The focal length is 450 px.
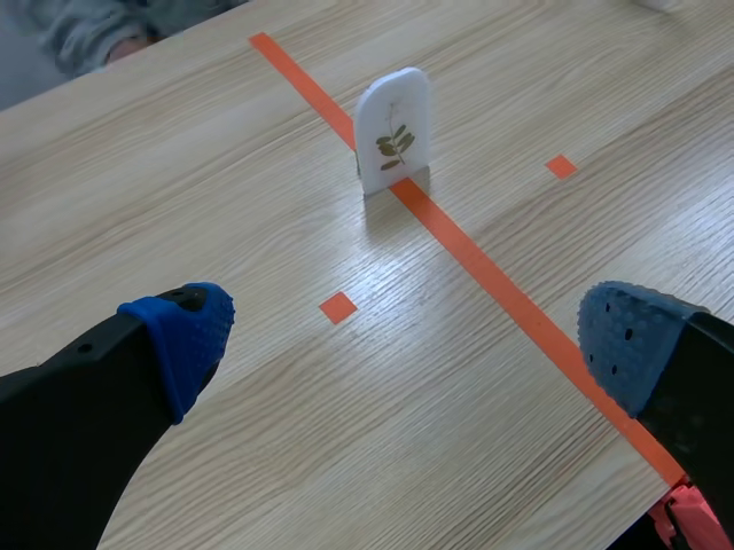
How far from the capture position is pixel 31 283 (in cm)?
35.6

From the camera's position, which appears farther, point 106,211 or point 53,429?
point 106,211

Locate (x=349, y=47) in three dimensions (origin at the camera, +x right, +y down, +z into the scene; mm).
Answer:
(-22, -245, 463)

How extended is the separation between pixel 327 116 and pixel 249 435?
28.8cm

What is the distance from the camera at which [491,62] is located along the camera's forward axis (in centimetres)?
43.7

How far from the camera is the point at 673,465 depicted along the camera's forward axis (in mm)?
260

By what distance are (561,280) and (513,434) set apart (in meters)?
0.117

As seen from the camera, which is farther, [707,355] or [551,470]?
[551,470]

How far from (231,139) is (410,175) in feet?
0.563

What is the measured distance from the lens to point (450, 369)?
298 mm

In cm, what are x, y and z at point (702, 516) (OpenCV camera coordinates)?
(18.2, 12.7, 24.5)

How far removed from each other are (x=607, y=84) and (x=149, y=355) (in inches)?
18.16

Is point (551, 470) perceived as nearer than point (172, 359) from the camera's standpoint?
No

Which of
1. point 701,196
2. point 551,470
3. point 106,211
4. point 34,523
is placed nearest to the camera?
point 34,523

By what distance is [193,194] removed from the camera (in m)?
0.387

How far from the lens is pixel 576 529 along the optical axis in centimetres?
25.0

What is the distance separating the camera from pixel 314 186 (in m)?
0.380

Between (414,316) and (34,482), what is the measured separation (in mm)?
267

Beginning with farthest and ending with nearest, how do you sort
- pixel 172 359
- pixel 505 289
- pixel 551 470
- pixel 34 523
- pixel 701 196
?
pixel 701 196 > pixel 505 289 > pixel 551 470 > pixel 172 359 > pixel 34 523

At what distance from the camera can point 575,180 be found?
14.28 inches

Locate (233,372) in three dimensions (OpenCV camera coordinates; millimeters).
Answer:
(-94, 61, 308)

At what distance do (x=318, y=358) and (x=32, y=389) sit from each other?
250 mm

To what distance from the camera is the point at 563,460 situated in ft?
0.877
